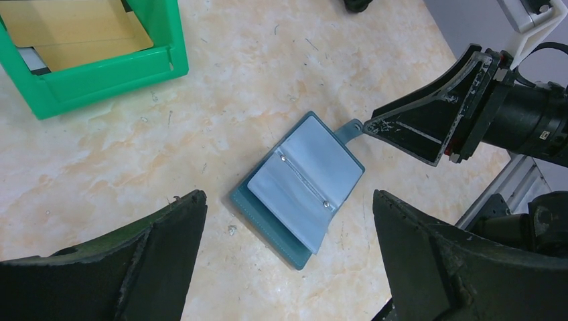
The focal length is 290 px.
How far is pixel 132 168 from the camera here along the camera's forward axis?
24.6cm

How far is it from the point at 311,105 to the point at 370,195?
138mm

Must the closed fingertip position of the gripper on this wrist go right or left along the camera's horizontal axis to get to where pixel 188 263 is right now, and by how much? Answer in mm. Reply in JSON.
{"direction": "left", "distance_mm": 43}

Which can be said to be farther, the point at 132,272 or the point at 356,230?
the point at 356,230

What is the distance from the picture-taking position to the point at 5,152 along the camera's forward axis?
20.8 centimetres

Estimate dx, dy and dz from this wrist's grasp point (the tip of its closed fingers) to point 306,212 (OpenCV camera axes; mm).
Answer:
(18, 34, 150)

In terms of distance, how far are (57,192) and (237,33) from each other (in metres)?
0.24

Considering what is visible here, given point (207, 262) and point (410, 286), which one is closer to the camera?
point (410, 286)

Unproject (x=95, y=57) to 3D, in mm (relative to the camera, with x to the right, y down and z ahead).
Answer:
(-163, -87, 241)

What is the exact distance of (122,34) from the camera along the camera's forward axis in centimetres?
25.6

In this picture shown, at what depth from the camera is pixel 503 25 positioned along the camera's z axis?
1.878 feet

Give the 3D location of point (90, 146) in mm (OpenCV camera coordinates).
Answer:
(-162, -12, 235)

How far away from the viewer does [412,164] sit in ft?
1.41

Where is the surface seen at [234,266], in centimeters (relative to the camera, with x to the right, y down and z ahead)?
(-4.9, 9.7, 26.3)

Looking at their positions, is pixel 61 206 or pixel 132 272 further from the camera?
pixel 61 206

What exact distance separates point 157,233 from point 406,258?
88 mm

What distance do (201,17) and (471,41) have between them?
1.901 ft

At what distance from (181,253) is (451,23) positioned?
0.72 metres

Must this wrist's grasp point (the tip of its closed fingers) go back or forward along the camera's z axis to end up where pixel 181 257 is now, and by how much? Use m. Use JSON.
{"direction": "back", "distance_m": 0.034}

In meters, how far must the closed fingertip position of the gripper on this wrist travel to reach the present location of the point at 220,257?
0.14

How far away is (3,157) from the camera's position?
0.678 ft

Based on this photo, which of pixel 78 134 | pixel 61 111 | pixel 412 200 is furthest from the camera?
pixel 412 200

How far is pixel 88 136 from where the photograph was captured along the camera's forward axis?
0.24m

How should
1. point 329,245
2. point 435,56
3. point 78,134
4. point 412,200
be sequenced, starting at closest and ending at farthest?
1. point 78,134
2. point 329,245
3. point 412,200
4. point 435,56

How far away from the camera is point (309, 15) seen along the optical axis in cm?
41.5

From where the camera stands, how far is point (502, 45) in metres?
0.58

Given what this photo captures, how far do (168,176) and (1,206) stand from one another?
0.11 m
